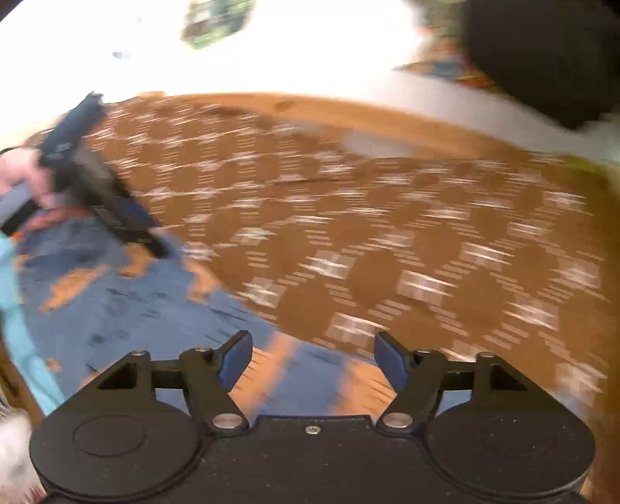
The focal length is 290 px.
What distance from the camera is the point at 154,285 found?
0.268 meters

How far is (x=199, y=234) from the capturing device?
1.068 feet

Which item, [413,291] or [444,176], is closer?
[413,291]

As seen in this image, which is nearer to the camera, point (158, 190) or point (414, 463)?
point (414, 463)

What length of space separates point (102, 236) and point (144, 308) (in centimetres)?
14.5

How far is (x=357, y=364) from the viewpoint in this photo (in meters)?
0.207

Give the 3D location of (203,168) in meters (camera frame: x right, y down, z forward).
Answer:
(-0.184, -0.167, 0.435)

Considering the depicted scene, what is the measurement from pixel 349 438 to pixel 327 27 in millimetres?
647

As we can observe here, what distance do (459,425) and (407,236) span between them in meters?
0.235

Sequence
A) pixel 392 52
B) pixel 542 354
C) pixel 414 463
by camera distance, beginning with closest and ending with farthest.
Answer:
1. pixel 414 463
2. pixel 542 354
3. pixel 392 52

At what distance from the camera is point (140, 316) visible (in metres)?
0.240

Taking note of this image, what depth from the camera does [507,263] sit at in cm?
21.7

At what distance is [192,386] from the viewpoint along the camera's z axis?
0.069m

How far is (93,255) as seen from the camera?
28.4cm

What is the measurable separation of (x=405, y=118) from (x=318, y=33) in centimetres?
26.8

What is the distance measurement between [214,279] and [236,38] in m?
0.593

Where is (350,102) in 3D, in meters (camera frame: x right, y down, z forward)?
(0.065, -0.294, 0.452)

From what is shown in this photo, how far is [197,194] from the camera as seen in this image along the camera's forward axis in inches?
15.80

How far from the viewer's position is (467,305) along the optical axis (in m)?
0.206

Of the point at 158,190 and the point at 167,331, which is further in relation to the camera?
the point at 158,190

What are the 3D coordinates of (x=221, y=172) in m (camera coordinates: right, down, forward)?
(-0.149, -0.155, 0.433)

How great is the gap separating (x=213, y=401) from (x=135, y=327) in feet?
0.718

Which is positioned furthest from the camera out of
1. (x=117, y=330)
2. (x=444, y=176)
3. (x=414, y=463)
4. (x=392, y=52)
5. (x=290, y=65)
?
(x=290, y=65)
